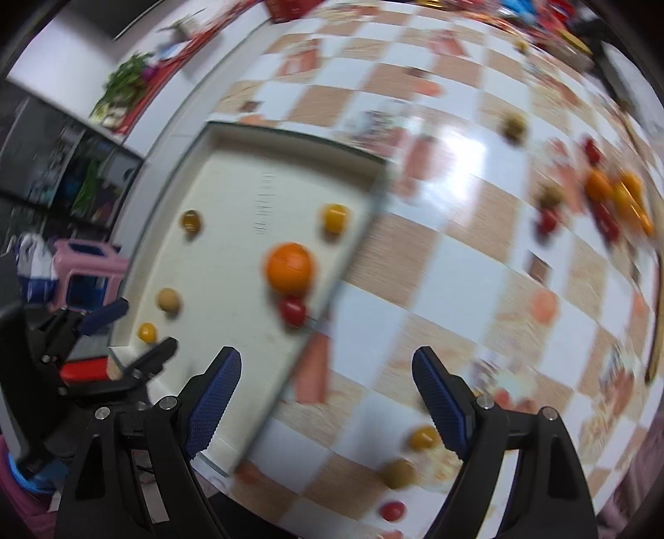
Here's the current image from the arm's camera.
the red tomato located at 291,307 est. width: 1.9 cm.
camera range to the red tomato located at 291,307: 18.2 cm.
